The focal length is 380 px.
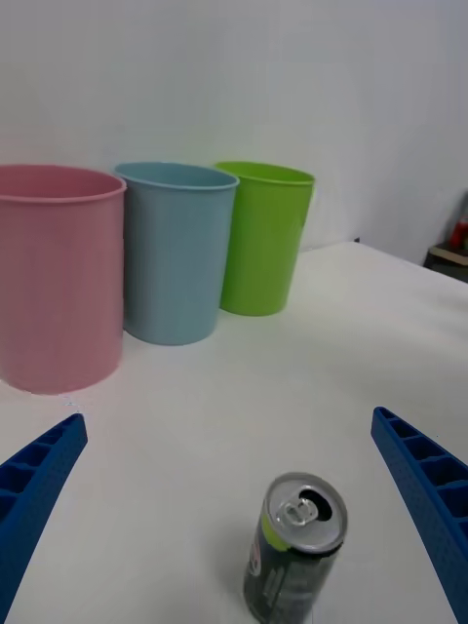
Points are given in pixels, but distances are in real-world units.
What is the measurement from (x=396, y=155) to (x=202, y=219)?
80.4 centimetres

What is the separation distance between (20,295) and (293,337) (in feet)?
1.261

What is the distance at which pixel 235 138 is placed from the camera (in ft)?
2.127

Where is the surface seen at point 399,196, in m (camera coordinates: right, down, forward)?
(0.504, -0.356, 1.154)

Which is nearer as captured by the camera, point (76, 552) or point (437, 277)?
point (76, 552)

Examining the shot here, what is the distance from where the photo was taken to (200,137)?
603mm

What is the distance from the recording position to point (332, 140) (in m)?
0.824

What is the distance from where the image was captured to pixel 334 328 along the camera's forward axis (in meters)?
0.644

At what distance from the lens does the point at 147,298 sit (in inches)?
20.24

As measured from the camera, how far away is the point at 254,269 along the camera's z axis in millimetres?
605

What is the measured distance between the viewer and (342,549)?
1.036 ft

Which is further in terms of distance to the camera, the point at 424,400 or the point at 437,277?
the point at 437,277

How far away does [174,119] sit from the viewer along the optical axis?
55.9 centimetres

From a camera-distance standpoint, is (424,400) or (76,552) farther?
(424,400)

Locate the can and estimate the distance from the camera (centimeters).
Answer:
[295,560], 22.1 centimeters

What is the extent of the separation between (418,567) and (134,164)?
0.558 metres

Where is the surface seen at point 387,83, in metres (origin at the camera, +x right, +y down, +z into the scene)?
(0.349, -0.521, 0.857)

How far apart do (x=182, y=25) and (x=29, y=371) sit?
0.483m
